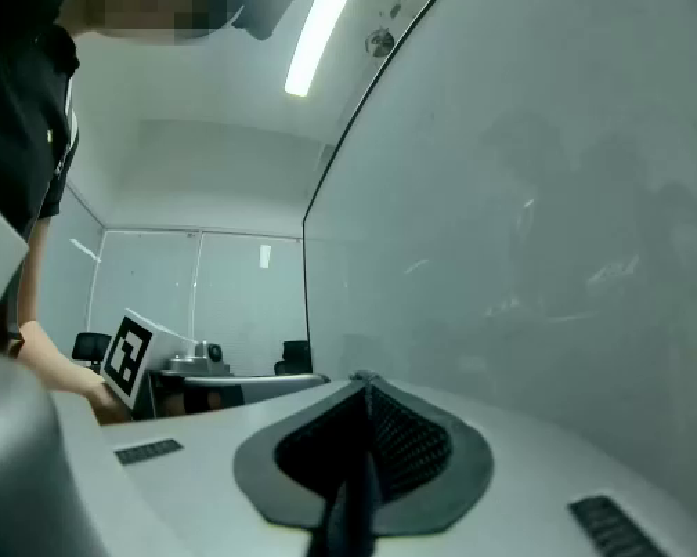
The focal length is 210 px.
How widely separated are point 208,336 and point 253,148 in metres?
1.845

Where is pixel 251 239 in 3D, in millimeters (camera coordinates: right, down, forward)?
(-941, -370, 1928)

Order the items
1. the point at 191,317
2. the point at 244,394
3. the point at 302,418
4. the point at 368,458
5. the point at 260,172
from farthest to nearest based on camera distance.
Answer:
the point at 260,172 → the point at 191,317 → the point at 244,394 → the point at 368,458 → the point at 302,418

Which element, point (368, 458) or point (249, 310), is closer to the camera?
point (368, 458)

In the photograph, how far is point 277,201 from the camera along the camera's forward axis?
239.3 cm

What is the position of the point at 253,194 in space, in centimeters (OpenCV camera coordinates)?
(-112.8, -98.9, 229.6)

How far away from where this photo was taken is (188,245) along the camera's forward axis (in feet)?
5.544

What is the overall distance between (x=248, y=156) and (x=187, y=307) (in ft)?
5.237

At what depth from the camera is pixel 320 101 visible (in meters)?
1.589

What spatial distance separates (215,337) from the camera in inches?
61.38

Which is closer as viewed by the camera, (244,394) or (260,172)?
(244,394)

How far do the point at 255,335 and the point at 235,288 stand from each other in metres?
0.443

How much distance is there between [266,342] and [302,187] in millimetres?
1723

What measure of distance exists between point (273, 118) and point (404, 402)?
93.07 inches

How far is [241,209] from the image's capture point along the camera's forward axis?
2.275 m

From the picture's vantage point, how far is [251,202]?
2.376m

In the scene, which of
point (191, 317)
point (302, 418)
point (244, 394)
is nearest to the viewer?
point (302, 418)

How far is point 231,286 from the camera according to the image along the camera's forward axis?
1.732 m

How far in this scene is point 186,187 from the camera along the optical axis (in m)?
2.068

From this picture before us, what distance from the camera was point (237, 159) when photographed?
77.19 inches

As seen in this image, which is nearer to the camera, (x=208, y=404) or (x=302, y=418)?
(x=302, y=418)

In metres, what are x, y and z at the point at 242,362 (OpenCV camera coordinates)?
(-0.873, 0.683, 1.569)

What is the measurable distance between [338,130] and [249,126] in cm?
87.2
